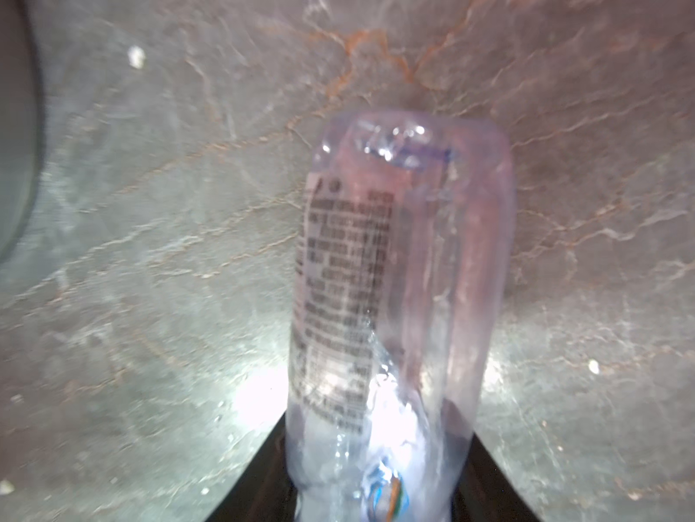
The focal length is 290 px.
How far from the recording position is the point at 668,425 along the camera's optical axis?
12.2cm

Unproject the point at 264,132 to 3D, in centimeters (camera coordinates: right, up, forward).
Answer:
(-3.5, 5.1, 12.6)

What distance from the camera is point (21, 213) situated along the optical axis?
14.8 centimetres

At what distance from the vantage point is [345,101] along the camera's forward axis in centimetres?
11.9

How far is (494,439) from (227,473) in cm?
13.8

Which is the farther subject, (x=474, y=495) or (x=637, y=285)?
(x=637, y=285)

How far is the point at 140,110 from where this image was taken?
0.437 ft

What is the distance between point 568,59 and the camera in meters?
0.103

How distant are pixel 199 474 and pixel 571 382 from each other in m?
0.192

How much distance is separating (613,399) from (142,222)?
0.743ft

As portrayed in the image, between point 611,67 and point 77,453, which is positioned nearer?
point 611,67

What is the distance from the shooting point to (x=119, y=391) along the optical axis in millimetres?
163

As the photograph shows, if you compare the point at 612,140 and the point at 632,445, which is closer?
the point at 612,140

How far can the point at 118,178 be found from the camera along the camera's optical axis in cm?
14.1

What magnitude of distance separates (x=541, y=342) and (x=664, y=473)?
0.269ft

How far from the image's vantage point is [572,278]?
0.384ft

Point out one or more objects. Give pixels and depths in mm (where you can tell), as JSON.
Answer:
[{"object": "bench", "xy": [135, 271], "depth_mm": 149}, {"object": "clear plastic bottle", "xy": [396, 294]}]

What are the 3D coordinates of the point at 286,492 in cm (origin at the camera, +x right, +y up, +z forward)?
(-1.5, -5.4, 7.6)
